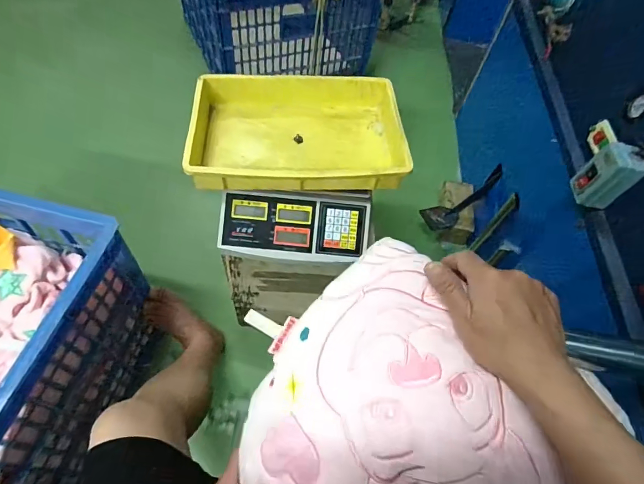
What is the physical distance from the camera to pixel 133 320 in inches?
33.37

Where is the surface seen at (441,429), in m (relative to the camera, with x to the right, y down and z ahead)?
(0.101, 0.159, 0.328)

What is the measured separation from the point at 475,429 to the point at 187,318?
72.1cm

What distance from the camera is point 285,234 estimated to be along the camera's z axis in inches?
26.08

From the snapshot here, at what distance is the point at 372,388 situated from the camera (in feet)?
1.10

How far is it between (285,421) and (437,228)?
941 mm

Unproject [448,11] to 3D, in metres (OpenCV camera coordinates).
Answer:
(0.635, -1.161, 1.899)

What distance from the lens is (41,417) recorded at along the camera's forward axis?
0.60 meters

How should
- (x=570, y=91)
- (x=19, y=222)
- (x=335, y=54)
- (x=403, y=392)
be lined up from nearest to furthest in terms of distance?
(x=403, y=392) → (x=19, y=222) → (x=570, y=91) → (x=335, y=54)

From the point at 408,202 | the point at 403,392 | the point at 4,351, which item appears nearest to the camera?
the point at 403,392

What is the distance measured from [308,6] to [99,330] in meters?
1.19

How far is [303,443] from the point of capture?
342 millimetres

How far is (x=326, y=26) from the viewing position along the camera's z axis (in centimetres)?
135.7

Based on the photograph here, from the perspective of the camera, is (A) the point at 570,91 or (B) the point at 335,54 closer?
(A) the point at 570,91

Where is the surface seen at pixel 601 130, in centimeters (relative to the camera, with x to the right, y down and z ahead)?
(51.7, -20.7, 71.0)

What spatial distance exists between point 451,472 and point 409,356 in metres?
0.10

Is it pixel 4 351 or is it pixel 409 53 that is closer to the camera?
pixel 4 351

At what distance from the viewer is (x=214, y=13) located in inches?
49.57

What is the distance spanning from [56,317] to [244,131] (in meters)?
0.43

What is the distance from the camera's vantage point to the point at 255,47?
4.376ft

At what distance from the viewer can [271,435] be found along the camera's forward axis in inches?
14.32

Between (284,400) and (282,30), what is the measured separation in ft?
4.34

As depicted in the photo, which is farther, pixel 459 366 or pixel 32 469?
pixel 32 469
